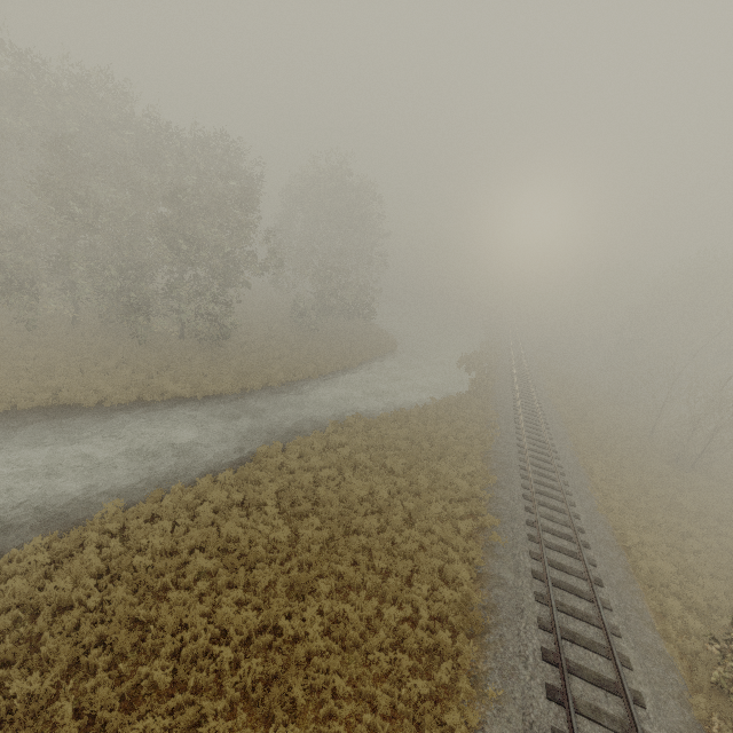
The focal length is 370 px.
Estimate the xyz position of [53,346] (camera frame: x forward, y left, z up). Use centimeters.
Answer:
(2289, 1956, 125)

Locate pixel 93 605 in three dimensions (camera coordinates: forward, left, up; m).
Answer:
(9.13, 6.81, -5.95)

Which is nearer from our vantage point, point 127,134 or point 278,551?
point 278,551

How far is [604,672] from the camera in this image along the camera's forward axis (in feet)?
32.5

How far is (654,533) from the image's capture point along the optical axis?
17.3 metres

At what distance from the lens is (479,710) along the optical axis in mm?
8664

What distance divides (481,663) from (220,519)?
353 inches

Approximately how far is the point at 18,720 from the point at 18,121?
27090mm

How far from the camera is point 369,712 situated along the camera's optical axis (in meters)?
8.38

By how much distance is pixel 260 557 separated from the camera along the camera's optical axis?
11.6 m

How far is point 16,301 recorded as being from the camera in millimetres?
20906

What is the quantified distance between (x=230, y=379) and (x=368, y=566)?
15082 mm

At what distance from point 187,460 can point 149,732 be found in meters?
9.76

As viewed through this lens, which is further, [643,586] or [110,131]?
[110,131]

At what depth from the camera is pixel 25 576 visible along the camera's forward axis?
9430mm

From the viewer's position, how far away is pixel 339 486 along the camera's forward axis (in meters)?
16.2

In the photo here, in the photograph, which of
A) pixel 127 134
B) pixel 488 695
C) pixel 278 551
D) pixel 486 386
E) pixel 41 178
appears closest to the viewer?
pixel 488 695

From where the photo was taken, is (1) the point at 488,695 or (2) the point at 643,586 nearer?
(1) the point at 488,695

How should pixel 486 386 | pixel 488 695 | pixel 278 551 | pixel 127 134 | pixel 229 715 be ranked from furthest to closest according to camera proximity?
1. pixel 486 386
2. pixel 127 134
3. pixel 278 551
4. pixel 488 695
5. pixel 229 715

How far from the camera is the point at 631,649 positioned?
10.8m

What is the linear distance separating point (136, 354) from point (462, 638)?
24.5 m
